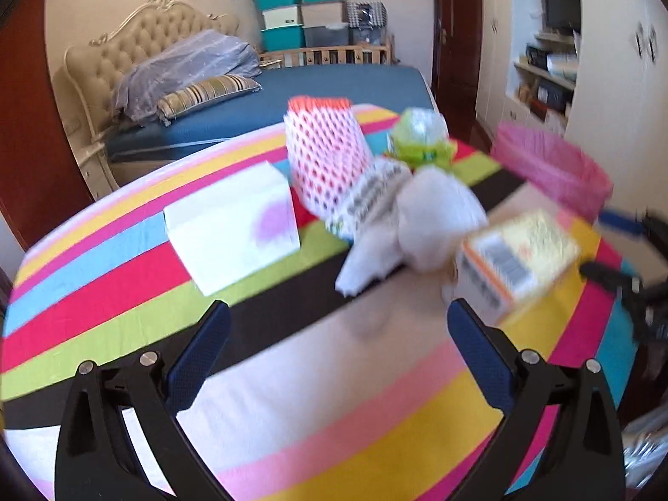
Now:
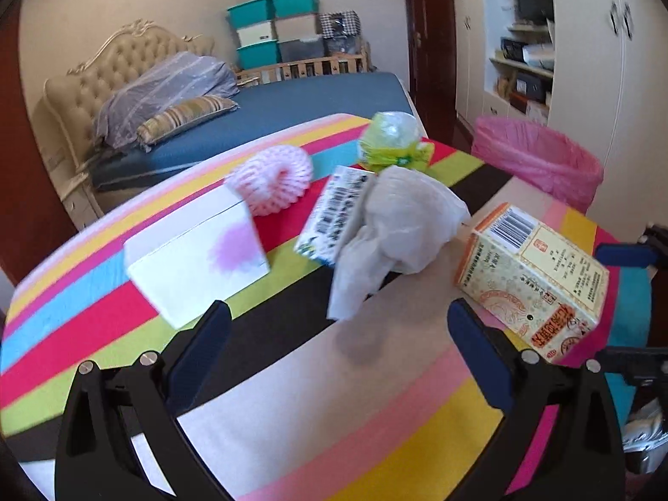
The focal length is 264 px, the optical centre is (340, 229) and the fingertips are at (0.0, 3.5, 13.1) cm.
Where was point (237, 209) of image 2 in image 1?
[280, 186]
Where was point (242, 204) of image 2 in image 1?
[284, 181]
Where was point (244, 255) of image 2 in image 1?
[279, 230]
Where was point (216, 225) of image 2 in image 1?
[258, 199]
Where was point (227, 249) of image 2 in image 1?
[265, 223]
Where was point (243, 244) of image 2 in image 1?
[280, 219]
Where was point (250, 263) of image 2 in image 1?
[284, 238]
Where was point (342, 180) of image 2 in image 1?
[376, 170]
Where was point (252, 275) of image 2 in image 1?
[284, 249]
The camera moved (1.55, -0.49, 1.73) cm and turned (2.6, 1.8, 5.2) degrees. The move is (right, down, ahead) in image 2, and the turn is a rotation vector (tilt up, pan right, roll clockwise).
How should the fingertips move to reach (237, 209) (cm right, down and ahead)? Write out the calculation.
In image 1: (280, 186)
Lens distortion: too large to triangulate
Depth by eye ~ 15.2 cm
Right of the camera ~ -6.2 cm
Down from the camera ~ -1.2 cm
Offset = (right, down, depth) - fingertips = (-6.2, -1.2, 15.2) - (0.0, 3.5, 13.1) = (-6.2, -4.7, 2.1) cm
Between the fingers? no
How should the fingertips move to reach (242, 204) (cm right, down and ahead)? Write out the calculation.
In image 1: (284, 181)
Lens distortion: too large to triangulate
Depth by eye ~ 15.4 cm
Right of the camera ~ -6.0 cm
Down from the camera ~ -1.5 cm
Offset = (right, down, depth) - fingertips = (-6.0, -1.5, 15.4) - (0.0, 3.5, 13.1) = (-6.0, -5.0, 2.3) cm
Between the fingers? no
